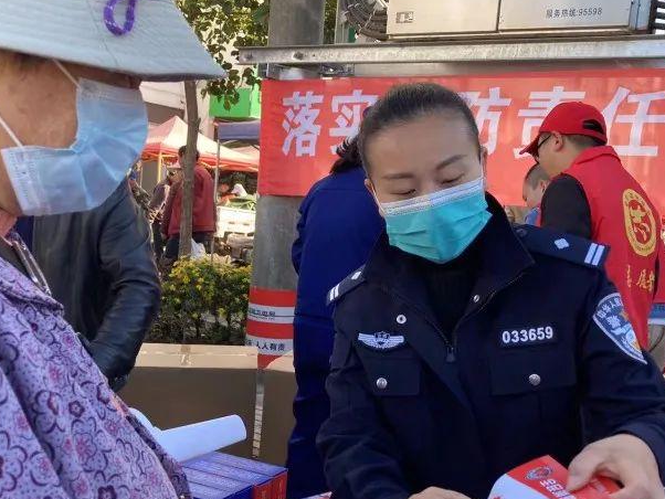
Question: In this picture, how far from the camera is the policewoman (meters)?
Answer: The policewoman sits about 1.54 m away.

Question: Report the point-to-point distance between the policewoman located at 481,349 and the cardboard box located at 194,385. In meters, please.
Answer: Straight line: 1.12 m.

